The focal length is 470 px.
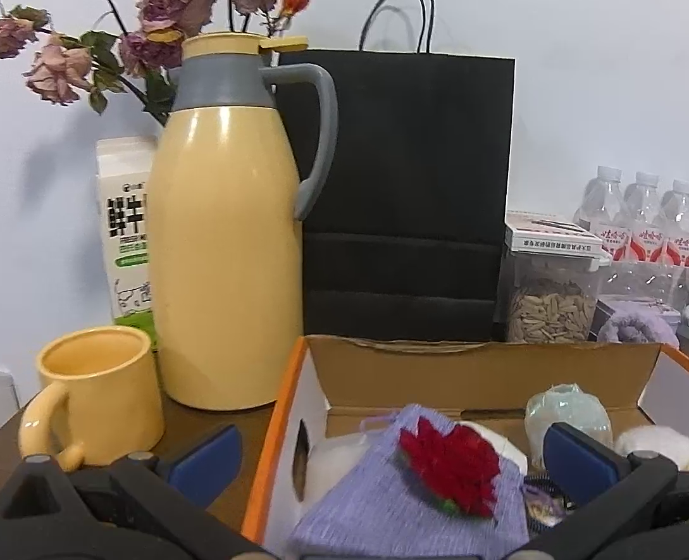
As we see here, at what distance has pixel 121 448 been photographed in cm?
30.8

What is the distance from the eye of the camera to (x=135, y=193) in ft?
1.483

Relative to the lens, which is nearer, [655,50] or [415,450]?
[415,450]

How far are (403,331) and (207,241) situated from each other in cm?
25.4

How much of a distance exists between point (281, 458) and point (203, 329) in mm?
167

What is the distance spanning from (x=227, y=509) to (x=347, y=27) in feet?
1.806

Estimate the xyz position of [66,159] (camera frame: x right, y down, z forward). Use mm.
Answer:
(-432, -190, 621)

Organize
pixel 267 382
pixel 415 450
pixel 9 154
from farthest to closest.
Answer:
pixel 9 154 → pixel 267 382 → pixel 415 450

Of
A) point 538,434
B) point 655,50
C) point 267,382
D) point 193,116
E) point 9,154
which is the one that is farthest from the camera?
point 9,154

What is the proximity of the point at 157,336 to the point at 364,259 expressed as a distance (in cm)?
23.2

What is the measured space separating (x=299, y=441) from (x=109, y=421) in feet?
0.471

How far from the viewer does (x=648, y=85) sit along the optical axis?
20.62 inches

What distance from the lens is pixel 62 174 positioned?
627mm

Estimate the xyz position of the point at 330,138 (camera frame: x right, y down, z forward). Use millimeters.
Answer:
(-12, -110, 359)

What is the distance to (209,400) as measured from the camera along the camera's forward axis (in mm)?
384

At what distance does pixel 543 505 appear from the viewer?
23.8cm

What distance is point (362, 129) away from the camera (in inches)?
19.18

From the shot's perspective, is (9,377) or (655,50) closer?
(655,50)

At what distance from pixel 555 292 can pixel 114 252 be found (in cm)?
47.8

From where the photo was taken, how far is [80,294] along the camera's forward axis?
674 millimetres

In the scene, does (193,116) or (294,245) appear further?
(294,245)

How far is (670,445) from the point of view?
244mm

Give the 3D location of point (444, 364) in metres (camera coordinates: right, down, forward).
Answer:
(0.081, 0.068, 0.374)
